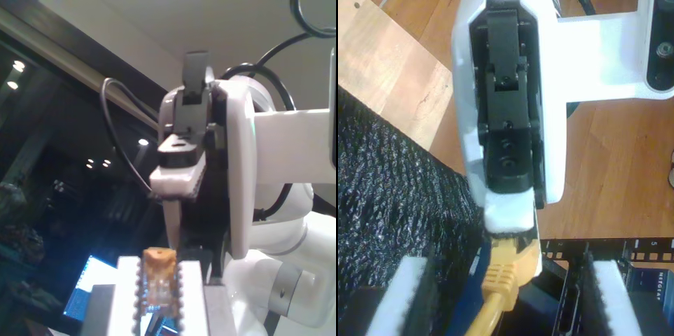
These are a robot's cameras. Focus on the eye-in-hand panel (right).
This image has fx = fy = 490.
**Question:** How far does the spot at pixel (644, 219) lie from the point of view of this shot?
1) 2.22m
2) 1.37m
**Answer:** 1

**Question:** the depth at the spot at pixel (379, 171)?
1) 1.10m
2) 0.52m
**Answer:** 2

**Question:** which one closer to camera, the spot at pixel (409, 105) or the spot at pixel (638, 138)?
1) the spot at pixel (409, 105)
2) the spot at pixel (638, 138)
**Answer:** 1

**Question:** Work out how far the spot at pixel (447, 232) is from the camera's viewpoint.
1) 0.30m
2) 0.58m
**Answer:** 2

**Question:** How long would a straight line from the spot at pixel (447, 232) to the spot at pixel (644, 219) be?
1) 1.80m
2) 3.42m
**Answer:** 1

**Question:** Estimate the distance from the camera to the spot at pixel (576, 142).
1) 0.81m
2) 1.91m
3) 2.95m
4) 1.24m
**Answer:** 2

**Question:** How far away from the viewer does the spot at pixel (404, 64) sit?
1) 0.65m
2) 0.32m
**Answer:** 1

